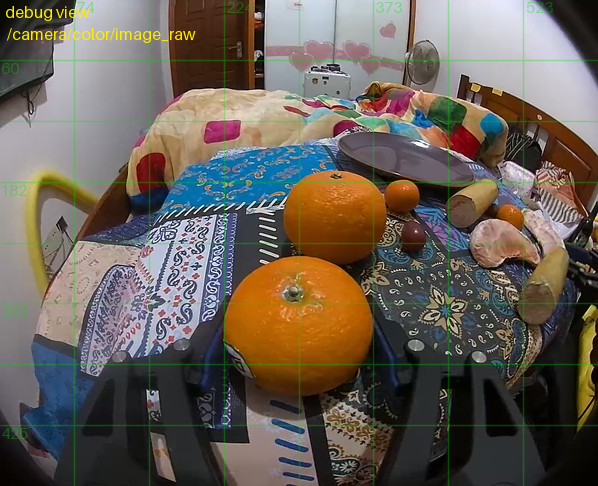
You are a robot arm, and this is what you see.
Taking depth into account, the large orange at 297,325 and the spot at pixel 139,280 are 13 centimeters apart.
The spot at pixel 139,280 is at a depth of 14 centimeters.
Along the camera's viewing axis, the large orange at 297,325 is 7 centimeters out.
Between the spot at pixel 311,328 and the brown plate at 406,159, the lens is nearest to the spot at pixel 311,328.
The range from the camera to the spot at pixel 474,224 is 19 centimeters.
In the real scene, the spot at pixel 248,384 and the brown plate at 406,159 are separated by 32 centimeters, point to point.
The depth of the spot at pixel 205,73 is 183 centimeters.
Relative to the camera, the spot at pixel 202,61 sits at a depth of 173 centimeters.
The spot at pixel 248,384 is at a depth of 9 centimeters.
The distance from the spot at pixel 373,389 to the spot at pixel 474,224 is 20 centimeters.
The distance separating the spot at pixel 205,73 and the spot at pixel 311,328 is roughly 274 centimeters.
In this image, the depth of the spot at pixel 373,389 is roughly 9 centimeters.
